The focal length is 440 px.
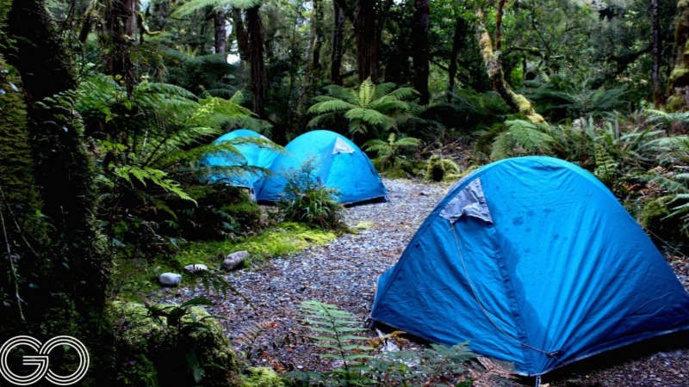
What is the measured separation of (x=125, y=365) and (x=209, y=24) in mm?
23604

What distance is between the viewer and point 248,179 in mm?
7148

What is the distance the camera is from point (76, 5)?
167 centimetres

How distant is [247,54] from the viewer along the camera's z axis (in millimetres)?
12406

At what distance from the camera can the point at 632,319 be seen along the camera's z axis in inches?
121

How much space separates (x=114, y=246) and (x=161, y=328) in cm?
42

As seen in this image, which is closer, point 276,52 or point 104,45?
point 104,45

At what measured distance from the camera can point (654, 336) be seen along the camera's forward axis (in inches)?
122

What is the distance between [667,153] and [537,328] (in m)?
4.40

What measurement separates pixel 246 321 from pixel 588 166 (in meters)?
5.48

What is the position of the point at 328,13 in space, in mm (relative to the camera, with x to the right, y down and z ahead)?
(-571, -6464, 15812)

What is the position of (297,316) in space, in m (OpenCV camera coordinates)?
(-0.38, 1.01, 3.62)

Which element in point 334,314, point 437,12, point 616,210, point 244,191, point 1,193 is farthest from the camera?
point 437,12

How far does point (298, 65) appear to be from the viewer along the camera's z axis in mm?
13750

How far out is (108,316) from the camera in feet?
4.85

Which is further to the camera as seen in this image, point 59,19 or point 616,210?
point 616,210

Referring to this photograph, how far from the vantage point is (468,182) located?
345 cm

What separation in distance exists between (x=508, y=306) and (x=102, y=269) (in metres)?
2.52

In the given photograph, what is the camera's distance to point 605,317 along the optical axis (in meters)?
3.01

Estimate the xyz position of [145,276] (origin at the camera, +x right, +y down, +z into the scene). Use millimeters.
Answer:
(-1865, 777, 4129)

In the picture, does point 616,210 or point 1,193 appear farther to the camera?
point 616,210

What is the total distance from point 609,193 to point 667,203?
2.13 meters

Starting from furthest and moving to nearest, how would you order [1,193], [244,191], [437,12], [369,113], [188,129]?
[437,12]
[369,113]
[244,191]
[188,129]
[1,193]
